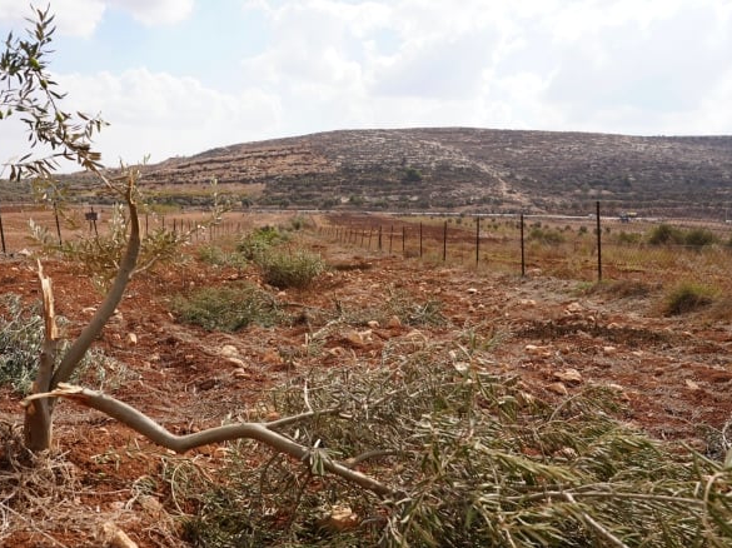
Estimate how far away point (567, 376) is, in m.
5.227
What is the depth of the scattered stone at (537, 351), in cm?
631.4
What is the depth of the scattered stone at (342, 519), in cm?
222.7
